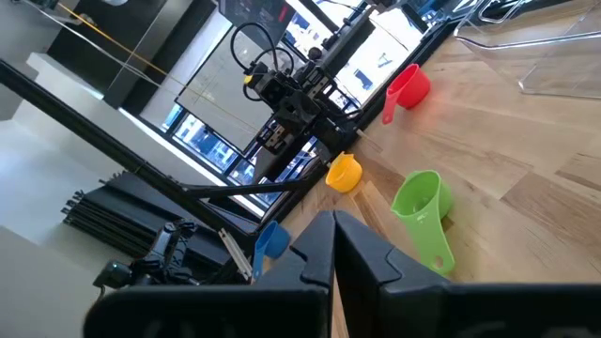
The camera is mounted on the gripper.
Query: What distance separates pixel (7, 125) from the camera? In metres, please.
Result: 3.07 meters
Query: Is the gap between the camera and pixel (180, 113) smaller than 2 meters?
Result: no
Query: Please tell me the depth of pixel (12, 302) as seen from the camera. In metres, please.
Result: 2.32 meters
